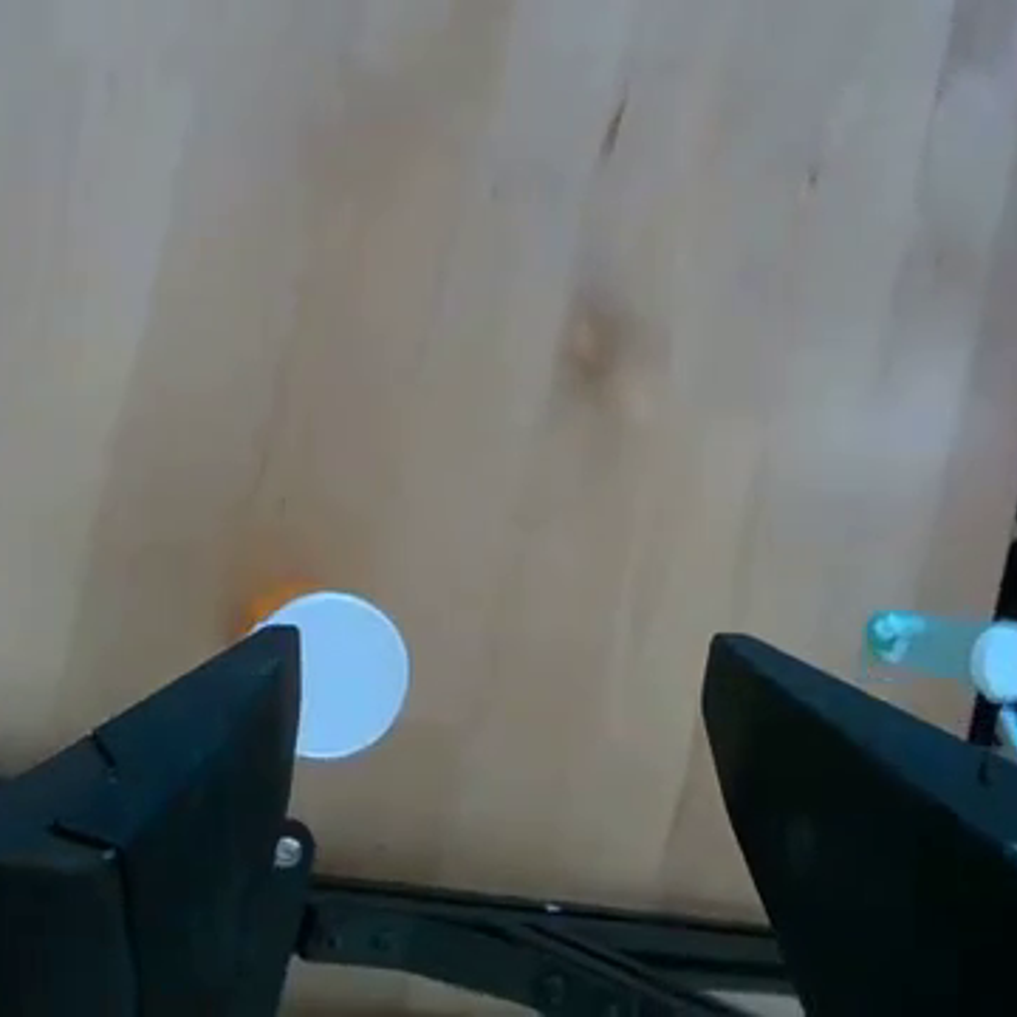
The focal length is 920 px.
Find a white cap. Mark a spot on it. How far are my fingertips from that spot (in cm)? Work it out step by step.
Where the fingertips would meet: pixel (508, 676), depth ≈ 11.0 cm
White cap: pixel (334, 673), depth ≈ 25.1 cm
Ahead = object depth − fingertip depth = 25.1 − 11.0 = 14.1 cm
Right of the fingertips ≈ -3.4 cm
Down from the fingertips ≈ 2.4 cm
Distance = √(ahead² + right² + down²) = √(14.1² + (-3.4)² + 2.4²) = 14.7 cm
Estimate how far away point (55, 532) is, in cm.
29.0
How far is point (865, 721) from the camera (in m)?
0.079
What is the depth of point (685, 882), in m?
0.365
